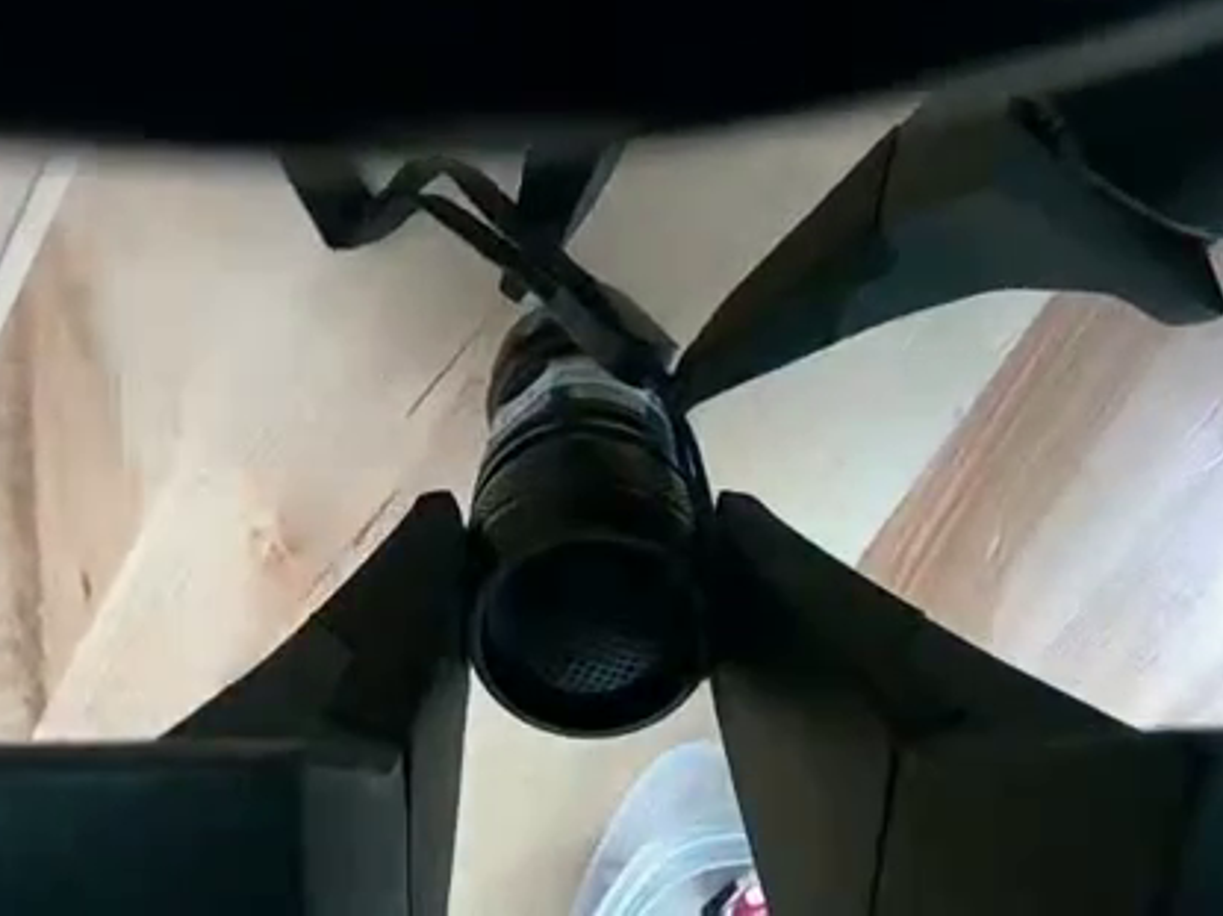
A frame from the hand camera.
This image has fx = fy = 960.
2 inches: is the dark cylinder at pixel <584, 619> wider than that? Reply YES or NO. NO
Estimate how far from the lens the dark cylinder at pixel <584, 619> is. Answer in inches. No need to be exact. Say it as you would aloud. four inches
